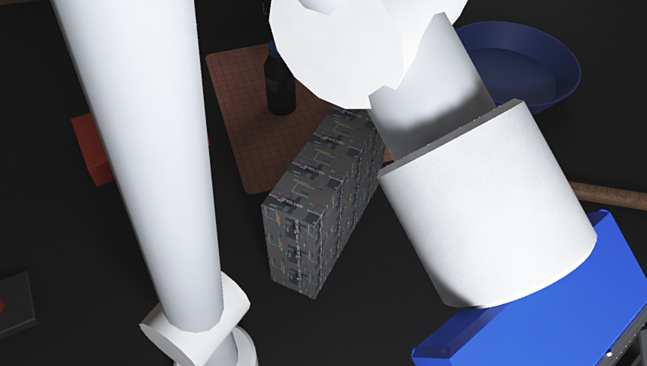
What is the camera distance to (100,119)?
0.740 feet

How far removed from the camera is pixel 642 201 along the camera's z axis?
28.30 inches

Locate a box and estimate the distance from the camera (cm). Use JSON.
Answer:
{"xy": [322, 199], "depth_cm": 53.8}

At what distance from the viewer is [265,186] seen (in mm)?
757

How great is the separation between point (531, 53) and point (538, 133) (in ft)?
2.726

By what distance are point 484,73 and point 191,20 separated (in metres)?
0.814

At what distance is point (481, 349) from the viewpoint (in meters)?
0.200

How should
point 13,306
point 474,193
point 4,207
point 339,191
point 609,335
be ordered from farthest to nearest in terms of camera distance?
point 4,207
point 13,306
point 339,191
point 609,335
point 474,193

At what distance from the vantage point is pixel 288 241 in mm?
562

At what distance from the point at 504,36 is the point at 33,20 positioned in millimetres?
935

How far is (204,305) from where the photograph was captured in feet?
1.307

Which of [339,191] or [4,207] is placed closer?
[339,191]

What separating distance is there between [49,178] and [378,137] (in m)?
0.499

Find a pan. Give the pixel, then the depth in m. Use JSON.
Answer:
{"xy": [520, 63], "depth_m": 0.947}

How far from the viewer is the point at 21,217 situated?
71.8cm

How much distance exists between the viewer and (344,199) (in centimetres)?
59.4

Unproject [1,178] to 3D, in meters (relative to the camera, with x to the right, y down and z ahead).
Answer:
(-0.484, -0.007, 0.764)

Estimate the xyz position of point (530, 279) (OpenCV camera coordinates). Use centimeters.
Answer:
(8.2, 3.8, 20.1)

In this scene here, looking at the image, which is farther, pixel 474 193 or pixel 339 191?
pixel 339 191
